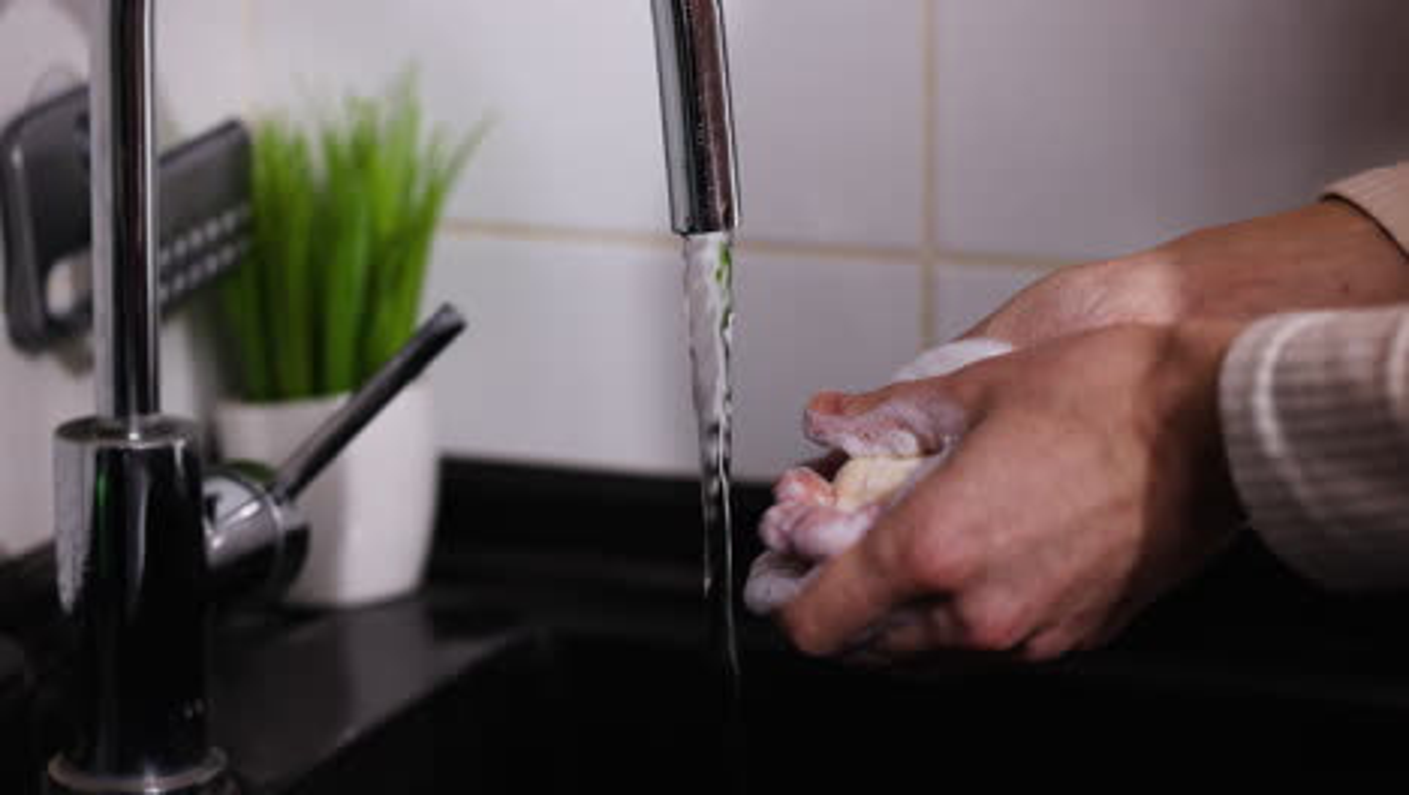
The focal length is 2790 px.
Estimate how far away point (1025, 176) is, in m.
1.369
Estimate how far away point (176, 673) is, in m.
1.175
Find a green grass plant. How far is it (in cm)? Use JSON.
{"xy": [338, 245], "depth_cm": 142.4}
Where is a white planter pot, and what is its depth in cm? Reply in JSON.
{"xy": [353, 495], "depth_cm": 142.0}
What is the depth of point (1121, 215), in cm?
135.7
